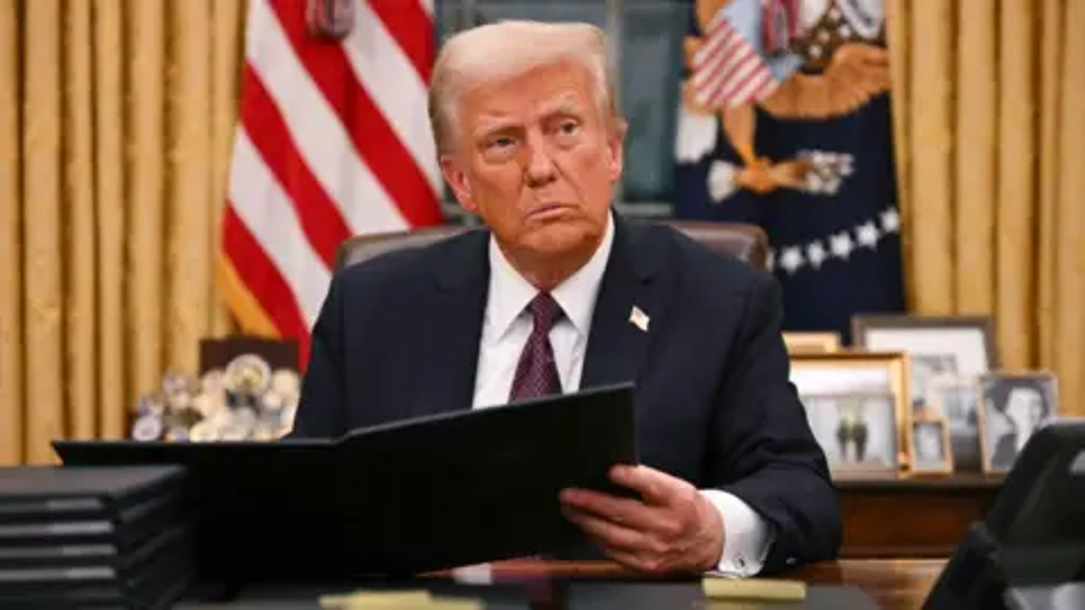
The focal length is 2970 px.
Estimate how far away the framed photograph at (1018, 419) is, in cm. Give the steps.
Endpoints: (1003, 372), (1003, 473)
Actual size ≈ 21.9 cm
Apparent size = 473 − 372 = 101 px
Distance = focal length × actual size ÷ apparent size = 2970 × 21.9 ÷ 101 = 644.0 cm
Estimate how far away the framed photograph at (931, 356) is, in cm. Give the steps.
Endpoints: (852, 343), (994, 343)
Actual size ≈ 32.8 cm
Apparent size = 994 − 852 = 142 px
Distance = focal length × actual size ÷ apparent size = 2970 × 32.8 ÷ 142 = 686.0 cm
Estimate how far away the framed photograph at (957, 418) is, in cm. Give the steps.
Endpoints: (951, 375), (955, 470)
Actual size ≈ 20.9 cm
Apparent size = √((955 − 951)² + (470 − 375)²) = 95 px
Distance = focal length × actual size ÷ apparent size = 2970 × 20.9 ÷ 95 = 653.4 cm
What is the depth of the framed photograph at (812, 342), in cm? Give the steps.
Endpoints: (784, 343), (841, 342)
Actual size ≈ 12.9 cm
Apparent size = √((841 − 784)² + (343 − 342)²) = 57 px
Distance = focal length × actual size ÷ apparent size = 2970 × 12.9 ÷ 57 = 672.2 cm
